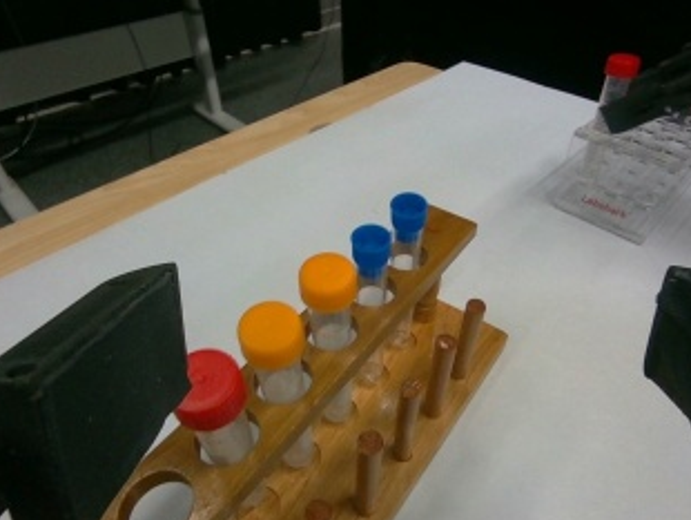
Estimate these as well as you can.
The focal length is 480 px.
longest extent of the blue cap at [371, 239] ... 2.1 cm
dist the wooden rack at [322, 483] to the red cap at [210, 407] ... 11.2 cm
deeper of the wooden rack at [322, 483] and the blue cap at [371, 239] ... The wooden rack
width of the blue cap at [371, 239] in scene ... 1.4 cm
